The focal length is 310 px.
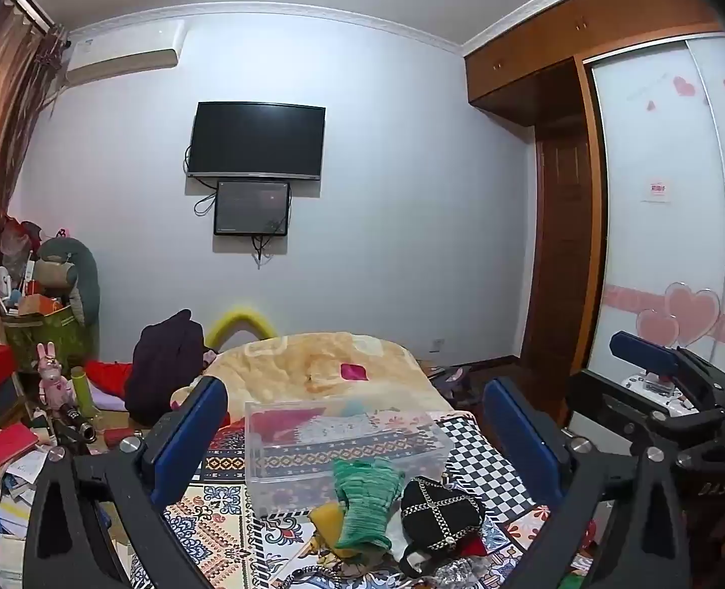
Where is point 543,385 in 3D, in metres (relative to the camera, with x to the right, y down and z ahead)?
(1.394, 0.699, 2.007)

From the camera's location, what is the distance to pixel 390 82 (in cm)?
166.7

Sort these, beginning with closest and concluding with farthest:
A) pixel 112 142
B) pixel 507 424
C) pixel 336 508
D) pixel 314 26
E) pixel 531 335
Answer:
1. pixel 507 424
2. pixel 336 508
3. pixel 112 142
4. pixel 314 26
5. pixel 531 335

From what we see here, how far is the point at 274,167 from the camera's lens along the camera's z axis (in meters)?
1.488

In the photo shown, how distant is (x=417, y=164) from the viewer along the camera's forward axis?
72.08 inches

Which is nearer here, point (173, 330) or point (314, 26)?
point (173, 330)

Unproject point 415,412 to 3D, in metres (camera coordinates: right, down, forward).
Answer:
(0.082, 0.182, 0.448)

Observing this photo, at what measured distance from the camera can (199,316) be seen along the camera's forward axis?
156.0cm

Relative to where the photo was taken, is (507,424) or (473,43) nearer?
(507,424)

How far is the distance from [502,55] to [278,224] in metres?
1.854

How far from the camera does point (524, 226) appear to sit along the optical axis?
2.248 metres

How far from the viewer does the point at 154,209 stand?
1.365m

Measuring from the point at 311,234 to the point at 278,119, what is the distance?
68.2cm

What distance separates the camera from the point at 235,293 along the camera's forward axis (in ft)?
5.280

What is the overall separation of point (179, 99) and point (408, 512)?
6.577ft

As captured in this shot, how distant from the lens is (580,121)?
158.1 centimetres

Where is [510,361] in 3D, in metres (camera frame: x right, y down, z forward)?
(1.278, 0.580, 2.406)

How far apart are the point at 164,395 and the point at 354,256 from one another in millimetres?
1302

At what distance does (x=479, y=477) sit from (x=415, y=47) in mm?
2425

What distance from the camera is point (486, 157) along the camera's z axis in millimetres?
2006

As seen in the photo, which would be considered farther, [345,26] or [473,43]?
[473,43]

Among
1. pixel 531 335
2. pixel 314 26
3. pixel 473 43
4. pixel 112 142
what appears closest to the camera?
pixel 112 142

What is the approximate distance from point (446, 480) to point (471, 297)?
1.931m
